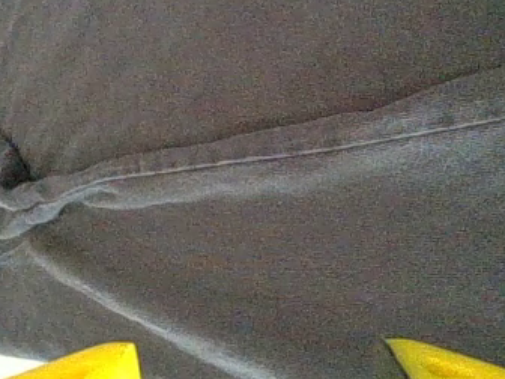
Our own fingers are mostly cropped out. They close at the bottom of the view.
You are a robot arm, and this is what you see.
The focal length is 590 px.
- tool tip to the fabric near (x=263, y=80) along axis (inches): 6
